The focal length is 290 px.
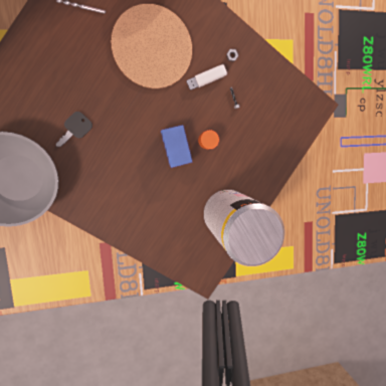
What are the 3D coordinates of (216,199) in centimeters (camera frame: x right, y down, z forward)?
(3.1, 0.8, 36.5)

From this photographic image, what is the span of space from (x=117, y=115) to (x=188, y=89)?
97 millimetres

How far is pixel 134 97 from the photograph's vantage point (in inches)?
14.52

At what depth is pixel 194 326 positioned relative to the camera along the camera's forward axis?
1.295 metres

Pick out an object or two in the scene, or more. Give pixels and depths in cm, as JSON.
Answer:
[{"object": "bolt", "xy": [232, 94], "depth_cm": 38.0}, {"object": "plug", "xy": [206, 78], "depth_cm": 36.7}, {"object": "block", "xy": [176, 146], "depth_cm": 36.2}, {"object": "can", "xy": [244, 227], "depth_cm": 28.3}, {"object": "bowl", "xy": [5, 179], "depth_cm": 35.9}, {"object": "cap", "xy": [208, 140], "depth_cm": 36.7}]

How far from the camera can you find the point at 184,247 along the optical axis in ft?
1.327

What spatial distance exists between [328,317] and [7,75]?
5.122 ft

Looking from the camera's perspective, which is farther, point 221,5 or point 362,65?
point 362,65

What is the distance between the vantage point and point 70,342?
1228mm

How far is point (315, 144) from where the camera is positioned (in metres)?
0.411

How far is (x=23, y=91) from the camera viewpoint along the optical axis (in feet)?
1.156

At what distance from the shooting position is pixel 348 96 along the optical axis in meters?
0.408

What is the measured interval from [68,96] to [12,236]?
18.6 centimetres

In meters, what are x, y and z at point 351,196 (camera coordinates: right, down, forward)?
(0.247, 0.006, 0.431)

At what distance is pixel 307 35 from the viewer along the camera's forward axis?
0.388 metres

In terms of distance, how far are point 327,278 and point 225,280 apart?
3.779 ft
